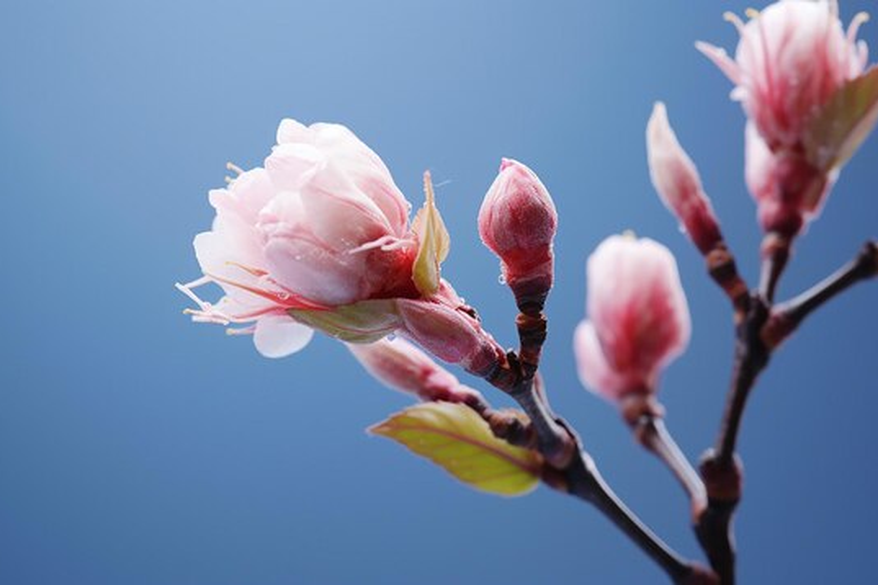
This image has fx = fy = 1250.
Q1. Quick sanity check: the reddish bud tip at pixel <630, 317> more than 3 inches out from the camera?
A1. Yes

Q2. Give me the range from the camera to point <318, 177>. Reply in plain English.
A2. The depth at point <318, 177> is 6.2 inches.

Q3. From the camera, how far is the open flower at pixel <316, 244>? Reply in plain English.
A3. The camera is separated from the open flower at pixel <316, 244> by 6.2 inches.

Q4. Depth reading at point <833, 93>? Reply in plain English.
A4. Seen from the camera, point <833, 93> lies at a depth of 5.9 inches.

